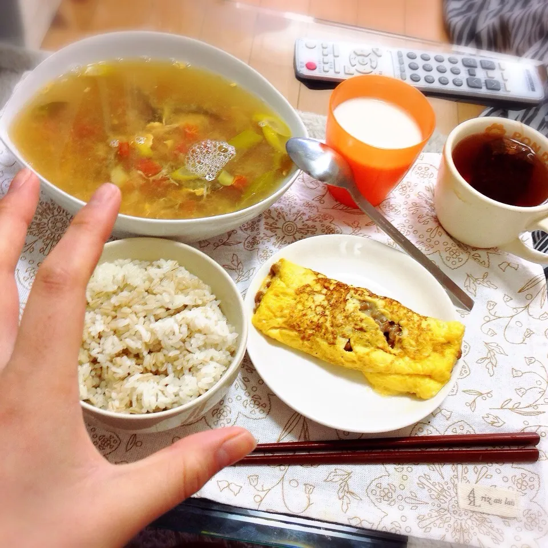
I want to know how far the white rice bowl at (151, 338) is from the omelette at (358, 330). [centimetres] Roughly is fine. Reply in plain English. The actual distance between the white rice bowl at (151, 338) and the omelette at (358, 330) is close to 14 cm.
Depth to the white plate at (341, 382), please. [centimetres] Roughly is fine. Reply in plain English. Looking through the camera, the white plate at (341, 382) is about 49 cm away.
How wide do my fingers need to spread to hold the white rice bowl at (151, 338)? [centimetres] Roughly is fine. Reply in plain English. Width-wise, the white rice bowl at (151, 338) comes in at 10 cm.
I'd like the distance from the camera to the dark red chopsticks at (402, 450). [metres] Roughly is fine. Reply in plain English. The dark red chopsticks at (402, 450) is at a depth of 0.47 m.
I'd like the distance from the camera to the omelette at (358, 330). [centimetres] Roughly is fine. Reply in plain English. Measured from the camera, the omelette at (358, 330) is 50 cm away.
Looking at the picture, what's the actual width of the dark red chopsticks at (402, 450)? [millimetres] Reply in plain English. To fit around the dark red chopsticks at (402, 450), the fingers should spread 15 mm.
